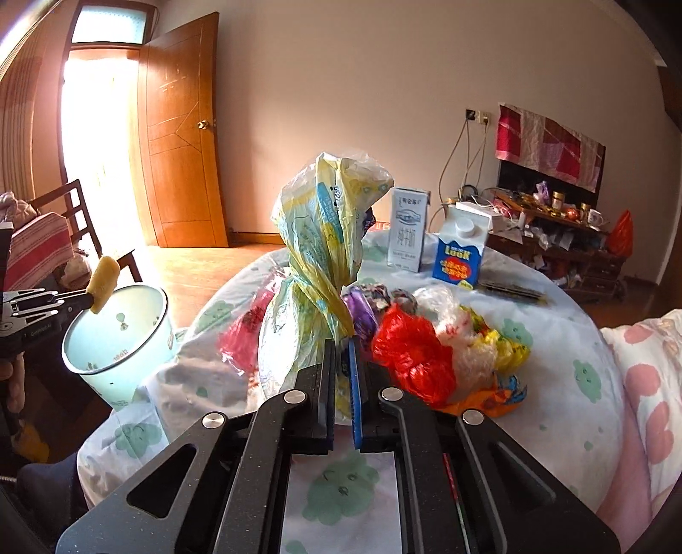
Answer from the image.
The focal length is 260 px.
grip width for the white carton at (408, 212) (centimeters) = 5
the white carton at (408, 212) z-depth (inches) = 15
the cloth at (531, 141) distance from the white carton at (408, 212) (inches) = 59
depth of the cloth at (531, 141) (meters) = 1.10
